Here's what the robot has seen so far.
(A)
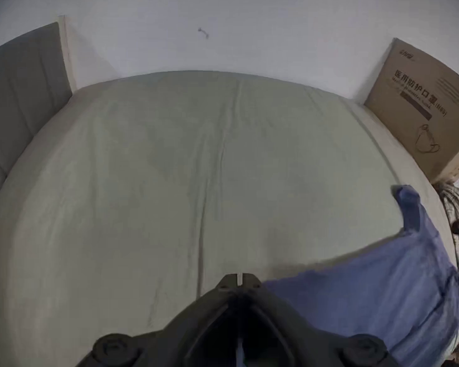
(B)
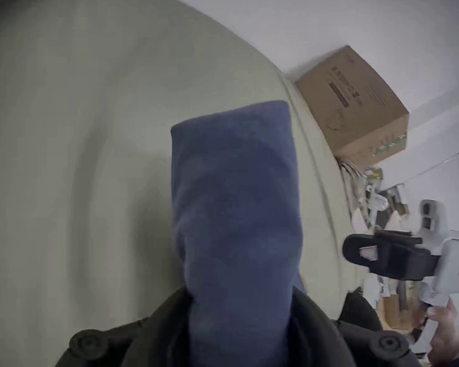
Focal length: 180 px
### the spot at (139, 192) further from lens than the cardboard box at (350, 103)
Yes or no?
no

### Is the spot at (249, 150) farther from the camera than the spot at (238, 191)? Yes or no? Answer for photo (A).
yes

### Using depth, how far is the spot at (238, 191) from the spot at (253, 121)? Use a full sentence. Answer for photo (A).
In the real scene, the spot at (238, 191) and the spot at (253, 121) are separated by 209 millimetres, point to point.

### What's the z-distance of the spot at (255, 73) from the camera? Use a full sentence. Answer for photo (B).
The spot at (255, 73) lies at roughly 498 millimetres from the camera.

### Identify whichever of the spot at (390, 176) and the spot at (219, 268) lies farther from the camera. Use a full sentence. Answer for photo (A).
Of the spot at (390, 176) and the spot at (219, 268), the one sitting further away is the spot at (390, 176).

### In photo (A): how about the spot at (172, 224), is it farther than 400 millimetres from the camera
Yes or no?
no

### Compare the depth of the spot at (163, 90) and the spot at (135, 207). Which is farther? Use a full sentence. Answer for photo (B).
Looking at the spot at (163, 90) and the spot at (135, 207), the one further back is the spot at (163, 90).

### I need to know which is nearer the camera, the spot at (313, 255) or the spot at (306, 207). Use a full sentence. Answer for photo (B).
Checking the spot at (313, 255) against the spot at (306, 207), the one with less depth is the spot at (313, 255).

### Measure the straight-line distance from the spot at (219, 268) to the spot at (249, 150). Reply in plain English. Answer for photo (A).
Straight-line distance, the spot at (219, 268) to the spot at (249, 150): 215 millimetres.

